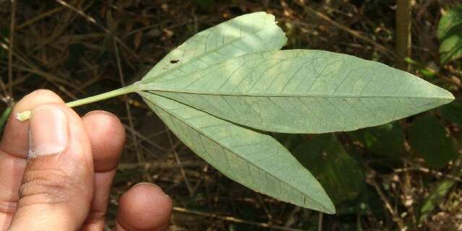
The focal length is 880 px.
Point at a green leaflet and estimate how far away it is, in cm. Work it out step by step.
Position in the image: (303, 91)
Edges: (140, 86), (452, 97)
Size in the image = √((452 - 140)² + (97 - 86)²) = 312 px
Physical size ≈ 9.8 cm
Distance from the camera = focal length × physical size / size in the image = 880 × 9.8 / 312 = 27.6 cm
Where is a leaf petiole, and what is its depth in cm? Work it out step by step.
Position in the image: (90, 99)
Edges: (17, 118), (139, 86)
Size in the image = √((139 - 17)² + (118 - 86)²) = 126 px
Physical size ≈ 4.2 cm
Distance from the camera = focal length × physical size / size in the image = 880 × 4.2 / 126 = 29.3 cm
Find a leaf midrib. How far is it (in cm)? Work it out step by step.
Position in the image: (286, 94)
Edges: (143, 90), (451, 99)
Size in the image = √((451 - 143)² + (99 - 90)²) = 308 px
Physical size ≈ 10.3 cm
Distance from the camera = focal length × physical size / size in the image = 880 × 10.3 / 308 = 29.4 cm
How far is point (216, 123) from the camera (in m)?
0.282
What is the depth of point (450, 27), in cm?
35.7
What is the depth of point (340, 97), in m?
0.271
